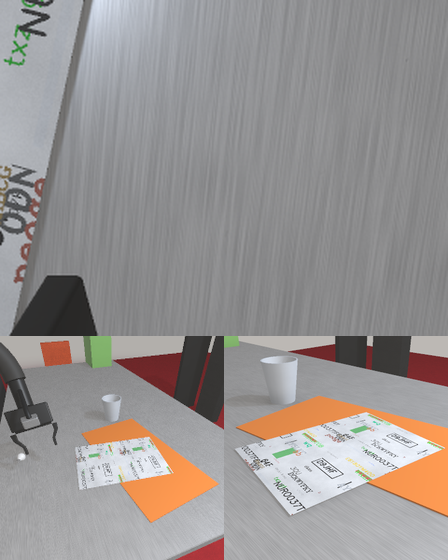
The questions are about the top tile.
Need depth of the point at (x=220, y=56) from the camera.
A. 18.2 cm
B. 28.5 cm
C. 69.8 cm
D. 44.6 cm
A
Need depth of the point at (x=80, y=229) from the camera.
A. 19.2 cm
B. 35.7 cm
A
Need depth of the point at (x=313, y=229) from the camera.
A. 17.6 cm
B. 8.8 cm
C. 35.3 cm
A
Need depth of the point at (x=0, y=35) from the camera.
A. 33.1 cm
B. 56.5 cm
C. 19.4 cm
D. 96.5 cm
C
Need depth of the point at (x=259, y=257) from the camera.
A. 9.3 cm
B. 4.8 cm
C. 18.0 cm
C
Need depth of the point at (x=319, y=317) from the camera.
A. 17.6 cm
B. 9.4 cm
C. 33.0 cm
A
